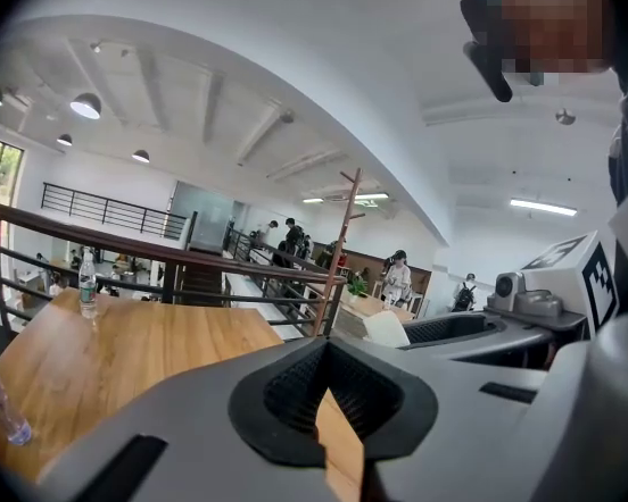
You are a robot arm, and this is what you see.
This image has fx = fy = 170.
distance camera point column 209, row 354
0.48 meters.
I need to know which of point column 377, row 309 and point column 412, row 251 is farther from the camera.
Point column 412, row 251.
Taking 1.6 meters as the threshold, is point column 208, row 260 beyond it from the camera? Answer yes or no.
No.
